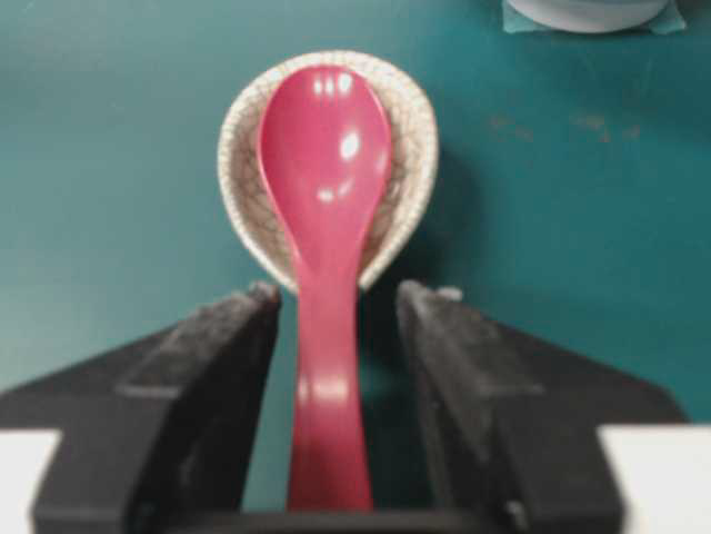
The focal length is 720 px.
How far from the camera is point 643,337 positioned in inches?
7.74

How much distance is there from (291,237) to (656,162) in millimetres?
122

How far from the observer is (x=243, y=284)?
0.21m

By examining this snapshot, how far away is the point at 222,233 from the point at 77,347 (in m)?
0.06

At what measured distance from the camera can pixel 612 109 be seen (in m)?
0.24

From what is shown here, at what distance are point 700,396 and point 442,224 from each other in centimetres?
8.6

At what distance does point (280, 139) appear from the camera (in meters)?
0.21

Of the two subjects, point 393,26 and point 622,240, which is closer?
point 622,240

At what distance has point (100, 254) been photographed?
22.5 cm

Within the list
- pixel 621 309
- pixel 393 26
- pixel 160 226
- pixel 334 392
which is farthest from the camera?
pixel 393 26

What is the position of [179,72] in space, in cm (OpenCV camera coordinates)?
(-6.5, -7.7, 27.1)

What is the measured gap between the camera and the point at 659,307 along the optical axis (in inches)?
7.93

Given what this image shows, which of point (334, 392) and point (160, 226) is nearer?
point (334, 392)

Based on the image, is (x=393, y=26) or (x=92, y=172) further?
(x=393, y=26)

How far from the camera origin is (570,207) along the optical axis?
0.22 meters

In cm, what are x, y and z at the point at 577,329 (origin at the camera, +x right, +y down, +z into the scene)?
(6.2, 1.4, 19.9)

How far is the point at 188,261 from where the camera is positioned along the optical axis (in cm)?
22.1

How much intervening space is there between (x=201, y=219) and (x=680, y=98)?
166 mm

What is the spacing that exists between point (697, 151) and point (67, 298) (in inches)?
7.98

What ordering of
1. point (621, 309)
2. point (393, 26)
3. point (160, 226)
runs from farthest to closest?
1. point (393, 26)
2. point (160, 226)
3. point (621, 309)

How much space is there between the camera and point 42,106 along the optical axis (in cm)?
26.6

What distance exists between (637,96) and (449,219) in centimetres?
8.5

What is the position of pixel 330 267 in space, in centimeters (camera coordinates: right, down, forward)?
(-0.5, -0.3, 18.6)
